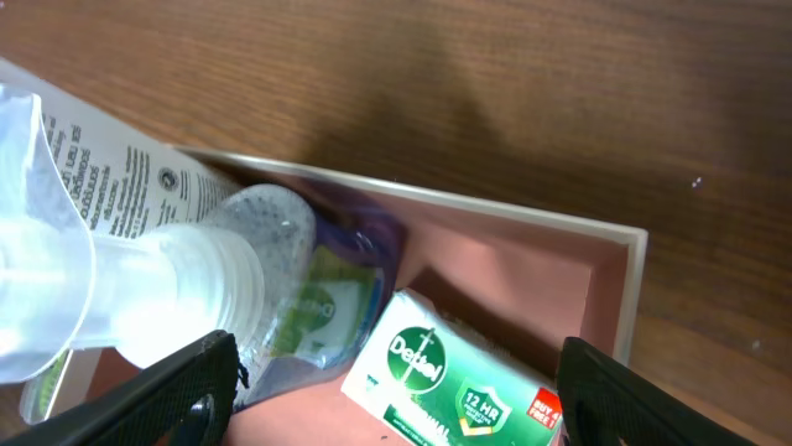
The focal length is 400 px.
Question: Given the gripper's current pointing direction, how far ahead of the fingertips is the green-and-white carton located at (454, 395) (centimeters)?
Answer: 5.1 centimeters.

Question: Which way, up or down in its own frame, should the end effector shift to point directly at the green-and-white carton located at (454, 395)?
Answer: Down.

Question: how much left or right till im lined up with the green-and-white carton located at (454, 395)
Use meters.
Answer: 0.026 meters to the right.

